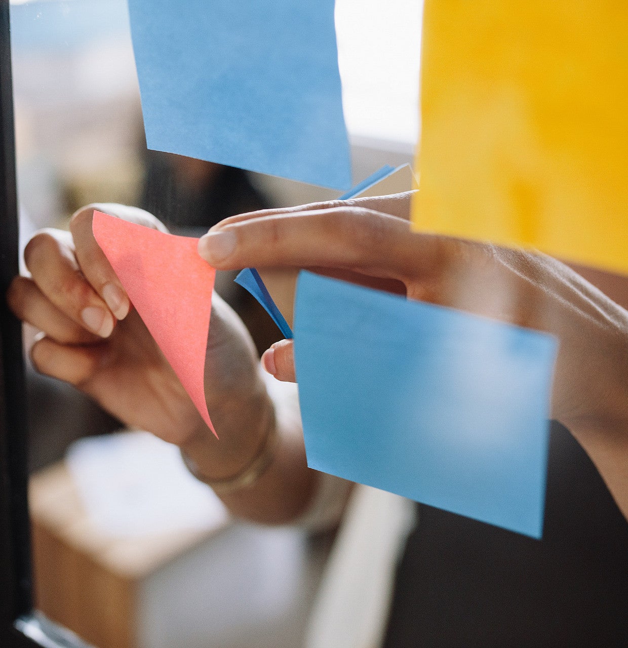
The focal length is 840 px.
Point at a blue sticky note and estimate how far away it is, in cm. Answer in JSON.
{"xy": [424, 402], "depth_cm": 23.7}
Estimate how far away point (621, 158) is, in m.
0.209
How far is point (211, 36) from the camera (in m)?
0.259
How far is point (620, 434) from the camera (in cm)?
26.1
